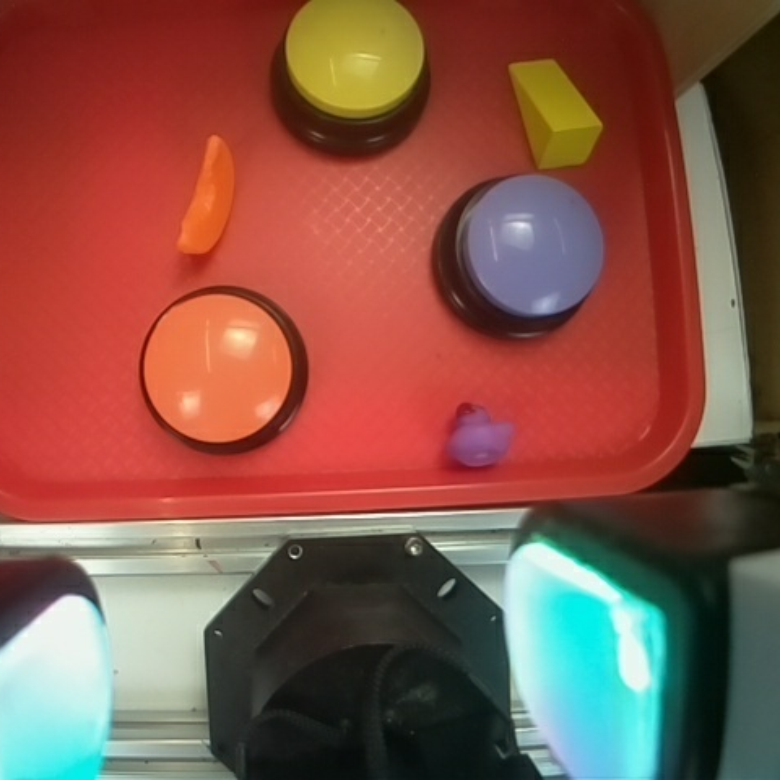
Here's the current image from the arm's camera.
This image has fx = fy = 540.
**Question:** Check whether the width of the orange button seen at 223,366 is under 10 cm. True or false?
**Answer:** true

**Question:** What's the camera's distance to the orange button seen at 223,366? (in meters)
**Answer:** 0.262 m.

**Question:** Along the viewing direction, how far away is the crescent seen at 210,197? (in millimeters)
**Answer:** Depth: 275 mm.

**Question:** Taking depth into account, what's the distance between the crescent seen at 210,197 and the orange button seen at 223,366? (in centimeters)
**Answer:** They're about 9.0 cm apart.

